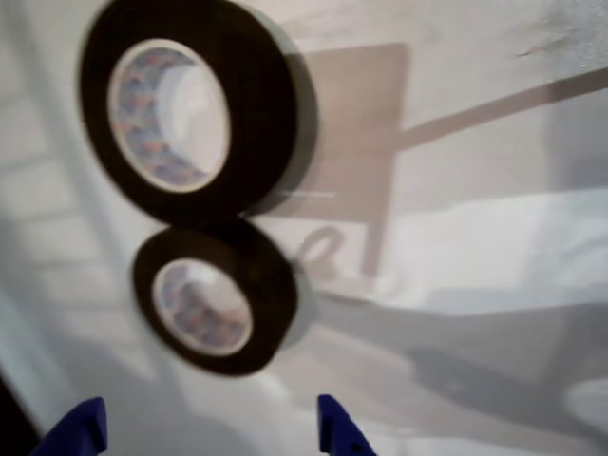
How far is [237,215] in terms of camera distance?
11.6 cm

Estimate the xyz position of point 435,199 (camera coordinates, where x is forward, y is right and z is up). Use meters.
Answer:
(0.099, 0.040, 0.010)

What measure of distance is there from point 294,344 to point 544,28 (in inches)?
5.26

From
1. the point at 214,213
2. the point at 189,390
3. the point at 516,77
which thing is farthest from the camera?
the point at 189,390

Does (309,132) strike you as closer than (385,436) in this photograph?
Yes

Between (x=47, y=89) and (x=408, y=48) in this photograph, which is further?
(x=47, y=89)

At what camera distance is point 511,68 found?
0.080 meters

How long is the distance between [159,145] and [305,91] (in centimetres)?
6.1

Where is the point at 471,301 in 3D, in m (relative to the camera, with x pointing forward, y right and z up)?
(0.109, 0.056, -0.023)

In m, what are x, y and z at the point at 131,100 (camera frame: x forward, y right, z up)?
(0.115, -0.059, 0.046)

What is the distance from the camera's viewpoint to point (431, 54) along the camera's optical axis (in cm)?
8.4

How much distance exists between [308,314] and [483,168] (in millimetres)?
83

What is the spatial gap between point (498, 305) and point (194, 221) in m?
0.108

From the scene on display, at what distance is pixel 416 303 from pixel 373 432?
0.078m

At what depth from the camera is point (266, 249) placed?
0.125m

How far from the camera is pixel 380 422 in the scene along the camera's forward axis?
0.148 m

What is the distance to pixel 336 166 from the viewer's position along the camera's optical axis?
0.105 m

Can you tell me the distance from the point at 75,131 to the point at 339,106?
116 millimetres

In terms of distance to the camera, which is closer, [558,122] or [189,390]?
[558,122]

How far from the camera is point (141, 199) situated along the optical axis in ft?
0.412

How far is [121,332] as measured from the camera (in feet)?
0.625

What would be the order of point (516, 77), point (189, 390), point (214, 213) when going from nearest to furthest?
point (516, 77) → point (214, 213) → point (189, 390)

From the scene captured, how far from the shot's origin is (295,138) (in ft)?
0.347
